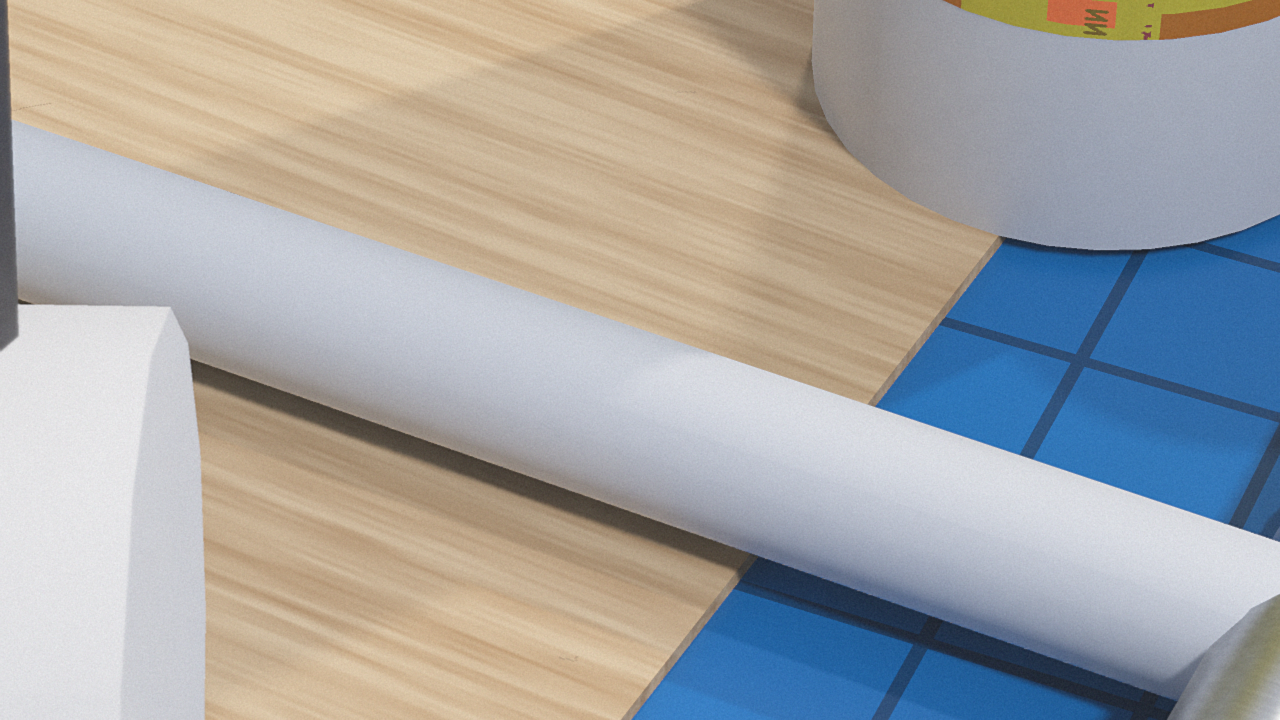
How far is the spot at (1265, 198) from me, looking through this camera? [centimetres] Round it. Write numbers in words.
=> seventy-five centimetres
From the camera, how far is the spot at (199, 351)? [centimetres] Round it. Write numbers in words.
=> seventy-one centimetres
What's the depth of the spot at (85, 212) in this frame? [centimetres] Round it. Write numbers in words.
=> seventy-one centimetres
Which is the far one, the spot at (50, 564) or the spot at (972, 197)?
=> the spot at (972, 197)
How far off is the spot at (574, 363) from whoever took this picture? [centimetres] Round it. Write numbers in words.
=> sixty-nine centimetres
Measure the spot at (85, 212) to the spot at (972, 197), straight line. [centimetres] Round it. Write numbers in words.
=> thirteen centimetres
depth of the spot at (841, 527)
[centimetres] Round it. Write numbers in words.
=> sixty-seven centimetres
